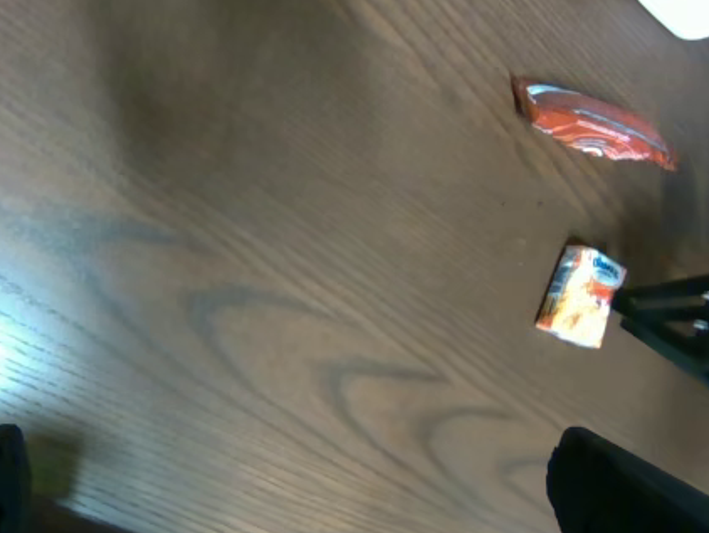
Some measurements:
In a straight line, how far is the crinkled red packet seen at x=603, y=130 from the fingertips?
About 448 millimetres
